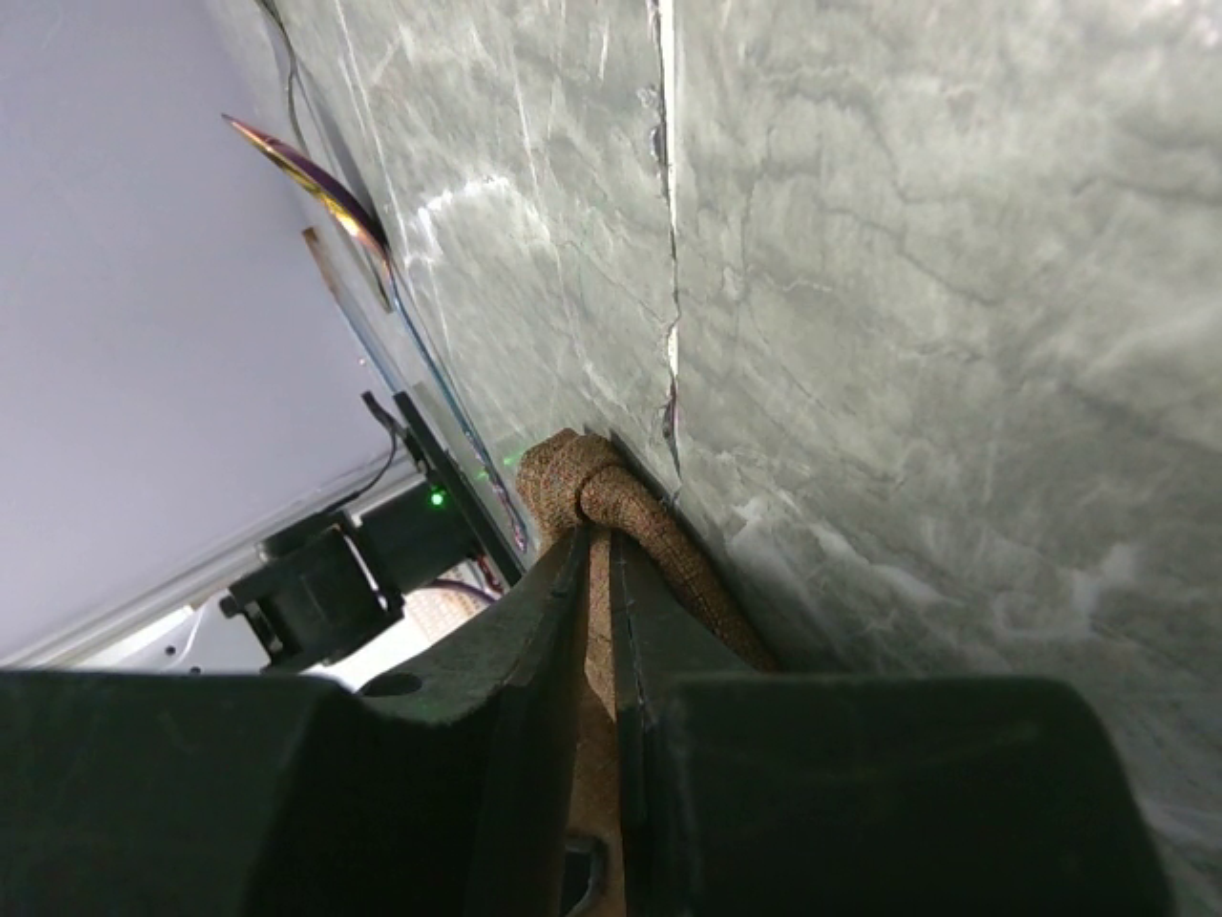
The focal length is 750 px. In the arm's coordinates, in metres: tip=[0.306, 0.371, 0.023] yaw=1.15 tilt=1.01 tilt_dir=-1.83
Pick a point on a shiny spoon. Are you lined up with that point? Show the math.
Shiny spoon: at (306, 172)
Going straight down, the gripper lands at: (599, 547)
Offset right in the picture ≈ -0.181 m
Offset up in the picture ≈ -0.024 m (measured in the arm's xy plane; from this camera angle, the point appears above the landing spot)
Picture right, in the arm's axes = (cos(yaw), sin(yaw)) = (cos(1.15), sin(1.15)) = (0.408, 0.913)
Picture up, in the arm's axes = (-sin(yaw), cos(yaw)) = (-0.913, 0.408)
Move = offset right · picture right + offset up · picture up = -0.181 · (0.408, 0.913) + (-0.024) · (-0.913, 0.408) = (-0.052, -0.175) m
Target = tip + move = (0.306, 0.371) + (-0.052, -0.175) = (0.254, 0.196) m
Distance to move = √((-0.052)² + (-0.175)²) = 0.183 m
Lined up (within 0.02 m)? 0.183 ≥ 0.02, so no
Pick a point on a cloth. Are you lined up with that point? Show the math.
Cloth: at (596, 493)
Going straight down, the gripper lands at: (599, 547)
Offset right in the picture ≈ -0.005 m
Offset up in the picture ≈ 0.013 m
Picture right, in the arm's axes = (cos(yaw), sin(yaw)) = (cos(1.15), sin(1.15)) = (0.408, 0.913)
Picture up, in the arm's axes = (-sin(yaw), cos(yaw)) = (-0.913, 0.408)
Move = offset right · picture right + offset up · picture up = -0.005 · (0.408, 0.913) + 0.013 · (-0.913, 0.408) = (-0.014, 0.001) m
Target = tip + move = (0.306, 0.371) + (-0.014, 0.001) = (0.292, 0.372) m
Distance to move = √((-0.014)² + 0.001²) = 0.014 m
Lined up (within 0.02 m)? 0.014 < 0.02, so yes
